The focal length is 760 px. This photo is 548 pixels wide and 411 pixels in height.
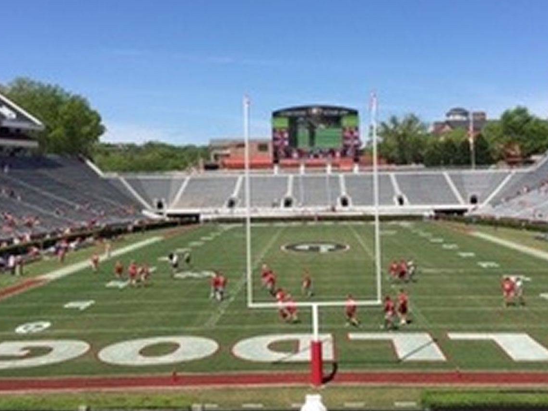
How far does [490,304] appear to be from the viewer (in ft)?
88.0

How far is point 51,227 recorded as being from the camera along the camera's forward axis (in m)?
55.4

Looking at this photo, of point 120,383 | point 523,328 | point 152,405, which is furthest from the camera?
point 523,328

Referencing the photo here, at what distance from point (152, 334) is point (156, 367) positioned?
3.60 metres

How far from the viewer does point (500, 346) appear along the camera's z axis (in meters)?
20.9

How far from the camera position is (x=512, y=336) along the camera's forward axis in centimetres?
2200

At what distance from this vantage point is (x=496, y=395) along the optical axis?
540 inches

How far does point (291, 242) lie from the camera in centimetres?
5061

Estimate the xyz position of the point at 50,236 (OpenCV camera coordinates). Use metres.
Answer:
(-14.70, 2.02, 50.72)

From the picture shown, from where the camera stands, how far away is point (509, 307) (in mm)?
26138

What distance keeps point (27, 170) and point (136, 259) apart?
32.3 metres

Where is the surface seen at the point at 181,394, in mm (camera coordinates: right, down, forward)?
(-2079, 4237, 17303)

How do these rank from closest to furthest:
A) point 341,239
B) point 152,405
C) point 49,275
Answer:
point 152,405 → point 49,275 → point 341,239

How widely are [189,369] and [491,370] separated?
7.54 meters

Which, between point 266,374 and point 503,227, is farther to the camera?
point 503,227

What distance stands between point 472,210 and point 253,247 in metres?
35.7

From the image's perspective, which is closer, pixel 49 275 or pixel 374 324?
pixel 374 324

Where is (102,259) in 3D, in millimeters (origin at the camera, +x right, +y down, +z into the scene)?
(-9523, 2990, 42727)

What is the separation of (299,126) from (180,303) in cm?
1599

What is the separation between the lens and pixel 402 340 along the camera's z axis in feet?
71.8

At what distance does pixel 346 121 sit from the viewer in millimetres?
32234

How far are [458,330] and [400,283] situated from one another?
8.75 m
